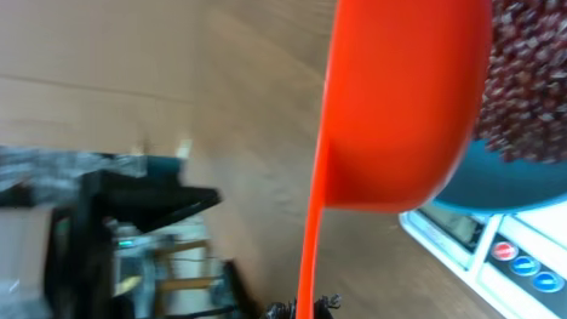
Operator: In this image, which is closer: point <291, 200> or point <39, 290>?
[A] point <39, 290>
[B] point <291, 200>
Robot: A
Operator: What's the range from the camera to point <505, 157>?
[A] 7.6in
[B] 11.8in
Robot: A
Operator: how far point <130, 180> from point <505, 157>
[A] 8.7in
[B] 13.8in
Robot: A
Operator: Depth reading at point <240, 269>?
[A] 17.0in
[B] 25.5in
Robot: B
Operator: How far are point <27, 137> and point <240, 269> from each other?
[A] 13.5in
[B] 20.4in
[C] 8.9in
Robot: B
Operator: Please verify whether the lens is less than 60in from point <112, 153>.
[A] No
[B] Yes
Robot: B
